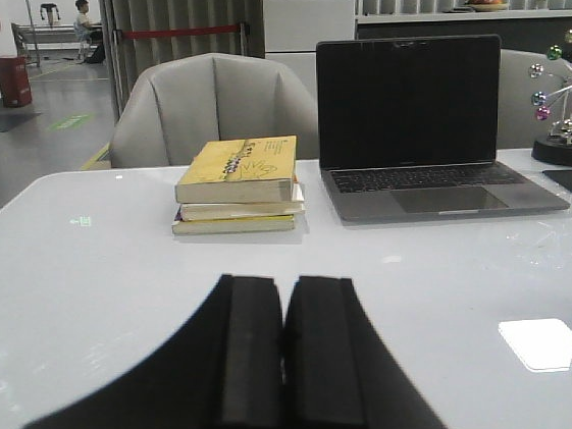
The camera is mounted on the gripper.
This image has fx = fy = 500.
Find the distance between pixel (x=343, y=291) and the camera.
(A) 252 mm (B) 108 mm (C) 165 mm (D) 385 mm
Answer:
B
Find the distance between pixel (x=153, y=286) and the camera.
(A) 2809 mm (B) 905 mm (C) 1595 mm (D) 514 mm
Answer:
D
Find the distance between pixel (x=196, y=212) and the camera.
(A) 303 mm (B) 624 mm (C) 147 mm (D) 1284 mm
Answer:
B
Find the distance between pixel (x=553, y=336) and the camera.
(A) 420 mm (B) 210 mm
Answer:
A
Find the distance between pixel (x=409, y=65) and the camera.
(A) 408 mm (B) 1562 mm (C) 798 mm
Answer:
C
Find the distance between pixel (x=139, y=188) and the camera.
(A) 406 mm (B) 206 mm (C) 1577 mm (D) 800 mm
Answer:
D
